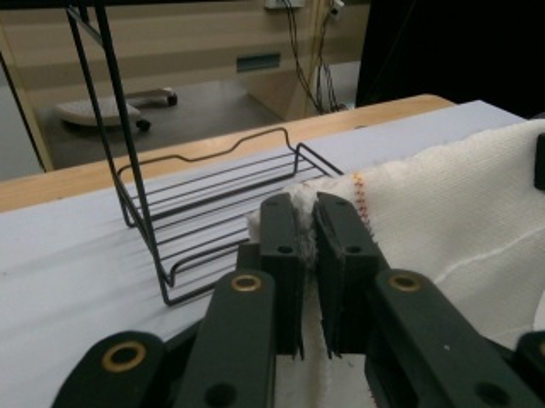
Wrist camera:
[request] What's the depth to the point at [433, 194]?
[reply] ~4.3 in
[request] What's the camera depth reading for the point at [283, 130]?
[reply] ~21.4 in
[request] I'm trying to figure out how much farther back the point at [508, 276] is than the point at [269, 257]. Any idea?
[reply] ~2.0 in
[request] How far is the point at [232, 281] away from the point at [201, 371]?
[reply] ~0.8 in
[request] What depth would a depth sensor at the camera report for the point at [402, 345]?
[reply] ~2.3 in
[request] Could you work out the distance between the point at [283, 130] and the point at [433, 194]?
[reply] ~17.7 in
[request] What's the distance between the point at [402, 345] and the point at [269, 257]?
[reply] ~1.2 in
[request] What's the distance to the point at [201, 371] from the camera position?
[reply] ~1.9 in
